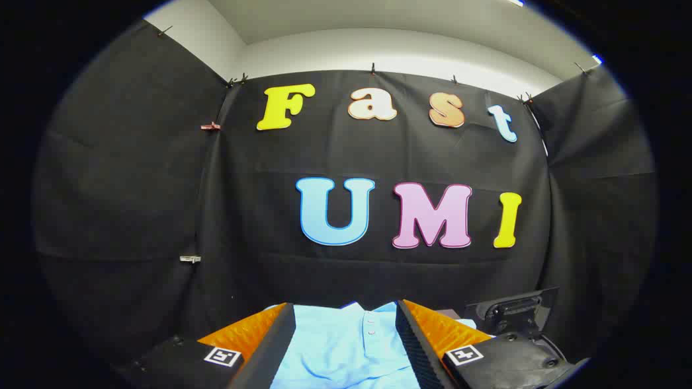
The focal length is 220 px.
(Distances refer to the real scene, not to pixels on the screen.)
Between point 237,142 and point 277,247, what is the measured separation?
61.6 centimetres

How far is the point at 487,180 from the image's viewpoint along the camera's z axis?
0.911 meters

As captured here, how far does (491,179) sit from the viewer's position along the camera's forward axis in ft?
2.991

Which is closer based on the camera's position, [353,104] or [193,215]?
[193,215]

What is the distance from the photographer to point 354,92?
1000 millimetres

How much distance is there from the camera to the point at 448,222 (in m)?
0.877

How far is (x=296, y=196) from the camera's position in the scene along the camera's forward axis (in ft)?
2.952

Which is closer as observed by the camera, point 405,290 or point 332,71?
point 405,290

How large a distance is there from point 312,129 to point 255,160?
1.017 ft

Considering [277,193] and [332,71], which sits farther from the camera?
[332,71]

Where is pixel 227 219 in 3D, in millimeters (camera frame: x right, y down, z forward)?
(-536, 119, 877)

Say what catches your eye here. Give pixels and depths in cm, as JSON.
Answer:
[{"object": "light blue shirt", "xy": [343, 356], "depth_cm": 21.1}]

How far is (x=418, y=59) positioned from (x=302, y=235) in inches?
53.25

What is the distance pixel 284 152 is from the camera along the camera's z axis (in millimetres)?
936

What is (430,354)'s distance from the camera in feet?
0.215

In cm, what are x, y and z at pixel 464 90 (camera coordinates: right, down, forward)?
(69.8, -73.9, 101.2)

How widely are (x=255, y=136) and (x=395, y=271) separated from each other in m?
0.958

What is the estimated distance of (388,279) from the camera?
83.7 centimetres
